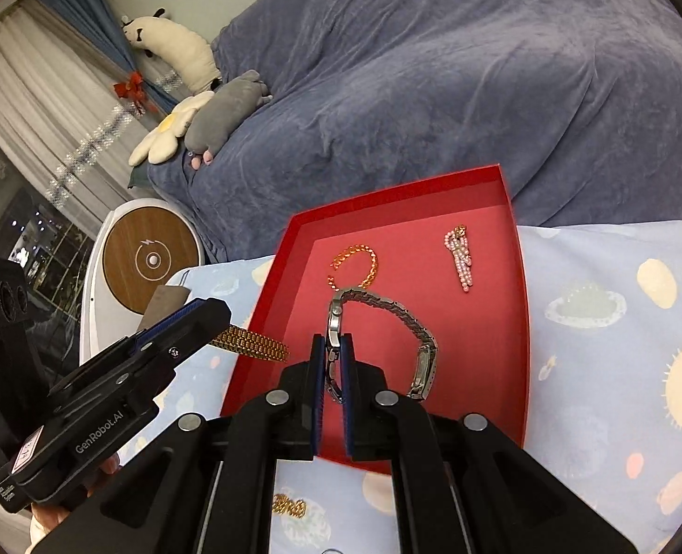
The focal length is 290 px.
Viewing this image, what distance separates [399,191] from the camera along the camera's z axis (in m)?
0.27

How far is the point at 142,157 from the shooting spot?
3.214 feet

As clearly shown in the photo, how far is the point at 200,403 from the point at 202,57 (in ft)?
5.65

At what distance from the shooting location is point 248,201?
0.93 meters

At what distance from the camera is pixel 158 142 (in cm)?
96.0

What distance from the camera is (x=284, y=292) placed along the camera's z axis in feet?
1.03

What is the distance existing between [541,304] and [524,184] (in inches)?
18.93

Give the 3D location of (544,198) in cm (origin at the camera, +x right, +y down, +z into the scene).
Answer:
(46.4, -17.3, 51.2)

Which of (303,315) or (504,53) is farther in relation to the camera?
(504,53)

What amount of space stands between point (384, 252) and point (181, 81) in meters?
1.92

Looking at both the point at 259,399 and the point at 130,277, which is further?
the point at 130,277

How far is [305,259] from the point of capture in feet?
1.14

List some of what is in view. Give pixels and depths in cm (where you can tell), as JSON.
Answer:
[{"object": "gold chain", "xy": [289, 508]}, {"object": "pale blue planet-print cloth", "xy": [611, 319]}, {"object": "silver watch", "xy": [390, 333], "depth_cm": 24.2}]

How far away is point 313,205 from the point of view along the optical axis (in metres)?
0.86

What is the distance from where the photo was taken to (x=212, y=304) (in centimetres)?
13.6

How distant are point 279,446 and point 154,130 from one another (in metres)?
1.50

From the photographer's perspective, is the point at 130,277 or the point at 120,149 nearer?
the point at 130,277

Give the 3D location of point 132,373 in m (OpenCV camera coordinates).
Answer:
(-0.081, 0.039, 0.085)
